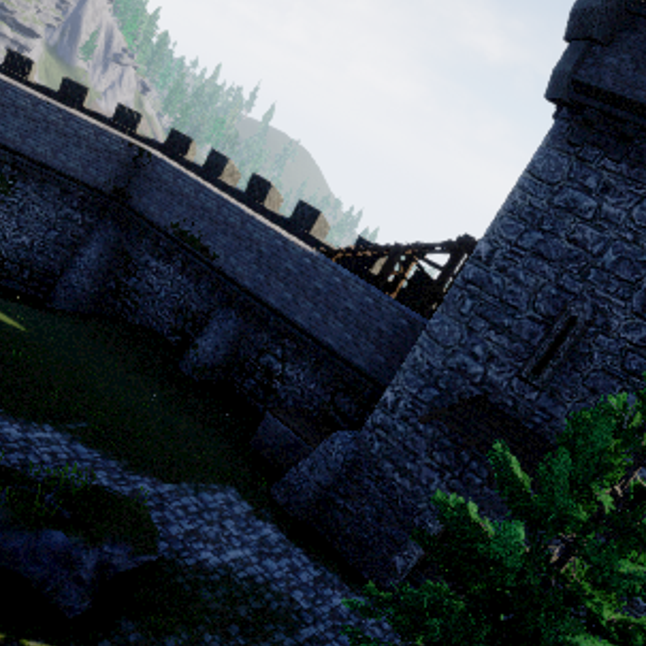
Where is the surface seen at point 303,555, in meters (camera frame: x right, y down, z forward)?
(-0.64, 6.81, 19.41)

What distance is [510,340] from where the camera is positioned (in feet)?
63.9

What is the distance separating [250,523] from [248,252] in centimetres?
1192

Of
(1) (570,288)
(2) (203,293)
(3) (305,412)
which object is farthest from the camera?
(2) (203,293)

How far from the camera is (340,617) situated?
1770 centimetres

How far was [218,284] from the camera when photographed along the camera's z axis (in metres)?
28.7

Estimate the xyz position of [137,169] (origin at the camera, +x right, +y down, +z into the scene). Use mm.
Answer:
(-8569, -6839, 30761)

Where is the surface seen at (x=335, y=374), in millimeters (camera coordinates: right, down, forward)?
(301, 2020, 25741)

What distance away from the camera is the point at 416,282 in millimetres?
28717

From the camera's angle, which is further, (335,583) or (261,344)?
(261,344)

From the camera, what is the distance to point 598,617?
1049 cm

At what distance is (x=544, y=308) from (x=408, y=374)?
4077 mm

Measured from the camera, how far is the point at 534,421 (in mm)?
19015

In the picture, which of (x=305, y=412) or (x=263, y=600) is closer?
(x=263, y=600)

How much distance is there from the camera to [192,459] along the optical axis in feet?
68.5

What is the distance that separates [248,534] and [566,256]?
11196 millimetres

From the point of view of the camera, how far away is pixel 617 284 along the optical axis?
60.3 ft

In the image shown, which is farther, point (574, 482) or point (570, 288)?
point (570, 288)

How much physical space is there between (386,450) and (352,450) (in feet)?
3.52

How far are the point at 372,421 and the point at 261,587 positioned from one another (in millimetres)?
6386

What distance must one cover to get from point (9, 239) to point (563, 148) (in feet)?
79.4

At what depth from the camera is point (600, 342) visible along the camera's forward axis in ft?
60.5

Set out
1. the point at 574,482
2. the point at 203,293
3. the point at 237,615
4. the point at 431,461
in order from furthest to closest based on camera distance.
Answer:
the point at 203,293
the point at 431,461
the point at 237,615
the point at 574,482
